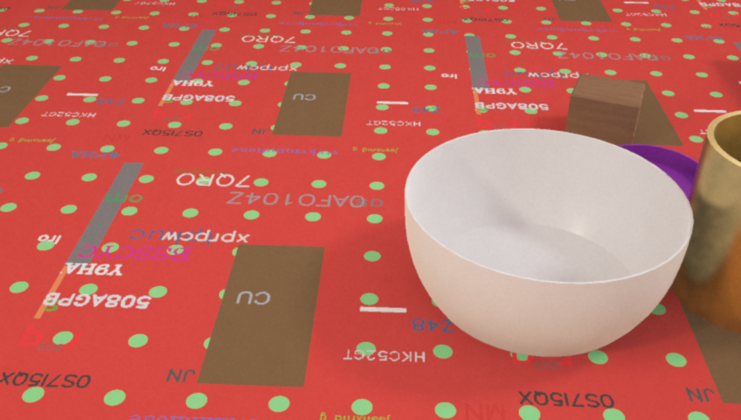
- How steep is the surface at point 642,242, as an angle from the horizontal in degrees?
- 68°
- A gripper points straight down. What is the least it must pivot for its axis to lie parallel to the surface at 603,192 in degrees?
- 12°
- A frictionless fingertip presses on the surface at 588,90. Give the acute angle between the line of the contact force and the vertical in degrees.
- 0°
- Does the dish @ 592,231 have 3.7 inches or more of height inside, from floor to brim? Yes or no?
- No
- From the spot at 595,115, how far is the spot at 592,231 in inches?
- 4.4 inches
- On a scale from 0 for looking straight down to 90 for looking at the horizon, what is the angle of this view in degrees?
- 56°
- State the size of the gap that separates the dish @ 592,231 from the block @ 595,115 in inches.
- 3.7 inches
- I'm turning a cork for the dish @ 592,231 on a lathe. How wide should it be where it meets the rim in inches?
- 5.1 inches
